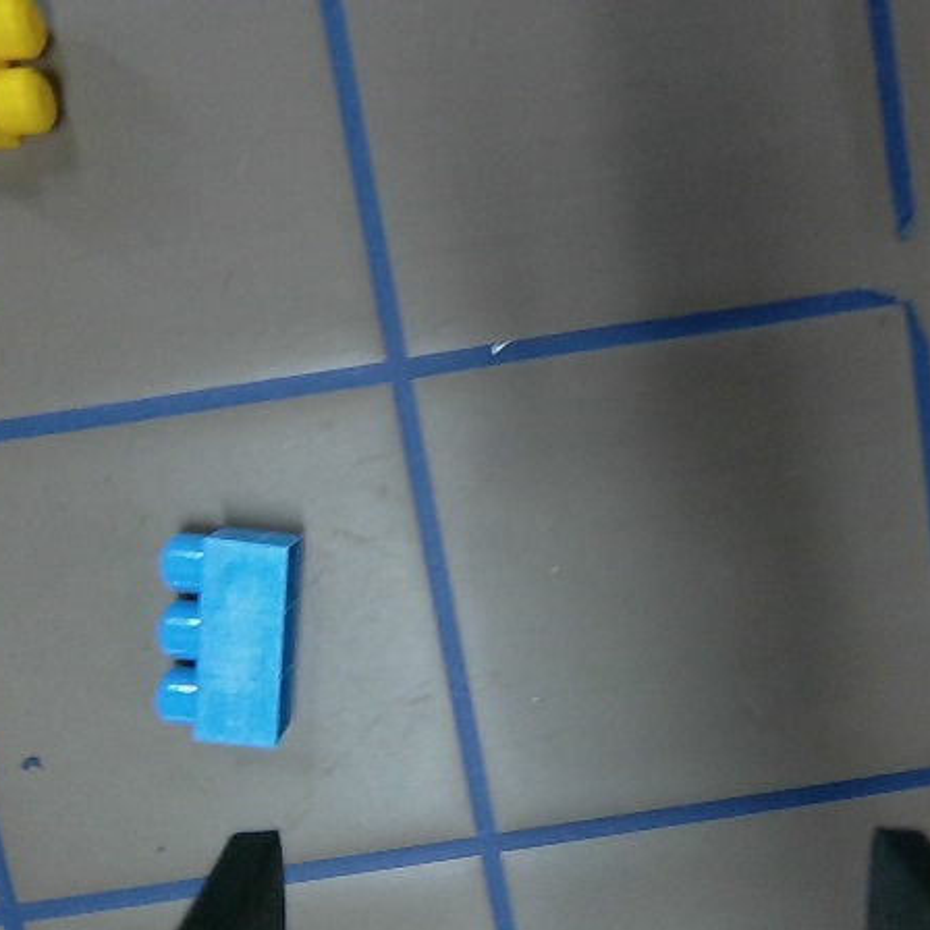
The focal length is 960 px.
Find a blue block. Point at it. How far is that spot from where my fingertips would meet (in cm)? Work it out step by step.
Where the fingertips would meet: at (582, 847), depth ≈ 16.0 cm
Blue block: at (233, 634), depth ≈ 42.8 cm
Ahead = object depth − fingertip depth = 42.8 − 16.0 = 26.8 cm
Right of the fingertips ≈ -13.4 cm
Down from the fingertips ≈ 0.1 cm
Distance = √(ahead² + right² + down²) = √(26.8² + (-13.4)² + 0.1²) = 30.0 cm
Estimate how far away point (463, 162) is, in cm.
43.4
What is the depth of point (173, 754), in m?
0.469
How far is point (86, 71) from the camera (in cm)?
42.6
